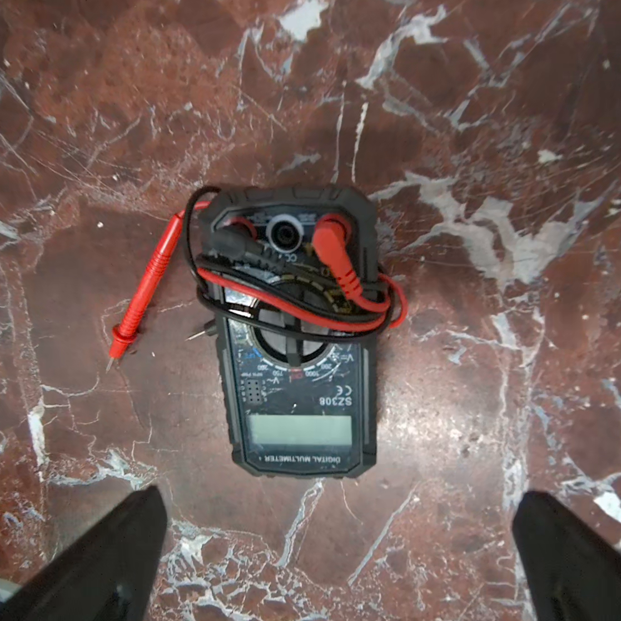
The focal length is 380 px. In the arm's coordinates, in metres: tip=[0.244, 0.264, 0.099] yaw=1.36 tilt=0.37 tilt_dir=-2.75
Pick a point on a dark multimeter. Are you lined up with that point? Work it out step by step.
Dark multimeter: at (299, 388)
Where the gripper would land: (371, 399)
Error right in the picture ≈ -0.028 m
Error up in the picture ≈ 0.004 m
Picture right, in the arm's axes = (cos(yaw), sin(yaw)) = (cos(1.36), sin(1.36)) = (0.209, 0.978)
Picture up, in the arm's axes = (-sin(yaw), cos(yaw)) = (-0.978, 0.209)
Move = error right * picture right + error up * picture up = -0.028 * (0.209, 0.978) + 0.004 * (-0.978, 0.209) = (-0.010, -0.027) m
New position = tip + move = (0.244, 0.264) + (-0.010, -0.027) = (0.234, 0.237) m
Length of the move = sqrt((-0.010)^2 + (-0.027)^2) = 0.029 m
Lined up (within 0.02 m)? 0.029 >= 0.02, so no
